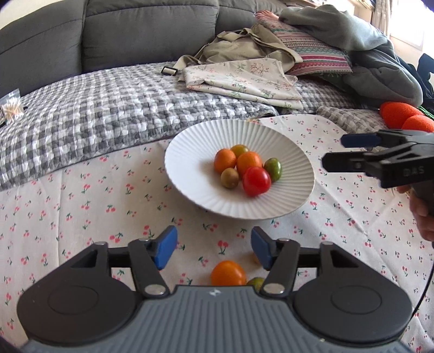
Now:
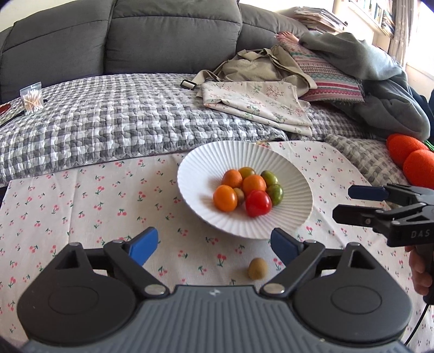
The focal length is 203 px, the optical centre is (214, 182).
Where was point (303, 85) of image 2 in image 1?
[289, 60]
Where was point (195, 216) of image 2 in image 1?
[188, 202]
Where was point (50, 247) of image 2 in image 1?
[41, 256]
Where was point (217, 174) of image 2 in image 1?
[208, 155]
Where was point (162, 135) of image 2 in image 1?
[146, 122]
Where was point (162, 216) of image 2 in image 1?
[153, 206]
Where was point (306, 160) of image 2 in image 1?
[301, 134]
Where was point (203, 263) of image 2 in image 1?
[203, 253]
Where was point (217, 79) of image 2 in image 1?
[199, 63]
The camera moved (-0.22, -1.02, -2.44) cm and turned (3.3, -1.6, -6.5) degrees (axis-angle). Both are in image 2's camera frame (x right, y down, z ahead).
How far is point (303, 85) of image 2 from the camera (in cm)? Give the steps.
In image 1: (289, 60)
Lens distortion: too large to triangulate
Depth ≈ 58.6 cm
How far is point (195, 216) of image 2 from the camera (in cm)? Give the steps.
In image 1: (188, 202)
Lens distortion: small
Without the rotation = (188, 202) rotated by (-3.3, 1.6, 6.5) degrees = (191, 211)
Parallax in y = 211 − 216 = -5 px, too small to triangulate
Depth ≈ 28.7 cm
